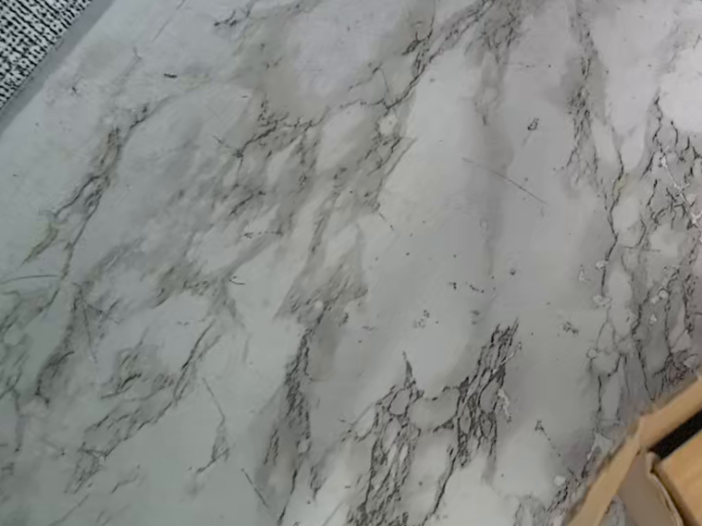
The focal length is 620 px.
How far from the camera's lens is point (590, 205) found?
1.017ft

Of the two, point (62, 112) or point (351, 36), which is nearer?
point (351, 36)

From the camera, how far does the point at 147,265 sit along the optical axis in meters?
0.380

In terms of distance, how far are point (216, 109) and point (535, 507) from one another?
27.2 cm

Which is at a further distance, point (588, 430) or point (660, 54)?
point (660, 54)

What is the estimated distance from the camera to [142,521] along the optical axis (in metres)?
0.332

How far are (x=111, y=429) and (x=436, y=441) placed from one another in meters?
0.153

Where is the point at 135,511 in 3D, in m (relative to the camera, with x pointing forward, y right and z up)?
(0.334, -0.088, -0.104)

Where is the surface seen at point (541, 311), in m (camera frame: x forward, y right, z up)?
(0.300, 0.093, -0.023)

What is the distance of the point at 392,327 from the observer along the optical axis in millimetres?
324

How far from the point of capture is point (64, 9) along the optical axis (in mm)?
477

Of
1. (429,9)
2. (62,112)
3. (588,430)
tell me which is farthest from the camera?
(62,112)

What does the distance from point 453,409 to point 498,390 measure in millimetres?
22

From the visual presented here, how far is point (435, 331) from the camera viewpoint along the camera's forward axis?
12.43 inches

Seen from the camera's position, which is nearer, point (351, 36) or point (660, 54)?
point (660, 54)

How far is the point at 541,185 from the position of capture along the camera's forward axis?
1.060ft

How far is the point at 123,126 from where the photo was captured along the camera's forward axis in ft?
1.369

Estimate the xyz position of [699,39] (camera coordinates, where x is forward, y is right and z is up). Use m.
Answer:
(0.321, 0.198, 0.125)

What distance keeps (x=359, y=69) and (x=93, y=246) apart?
0.532 ft

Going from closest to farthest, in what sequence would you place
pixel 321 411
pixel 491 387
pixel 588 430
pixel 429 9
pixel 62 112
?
pixel 588 430, pixel 491 387, pixel 321 411, pixel 429 9, pixel 62 112

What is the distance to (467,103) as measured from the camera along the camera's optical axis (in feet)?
1.164

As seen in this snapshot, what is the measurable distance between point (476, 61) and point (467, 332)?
0.503ft

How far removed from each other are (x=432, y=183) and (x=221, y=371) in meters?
0.134
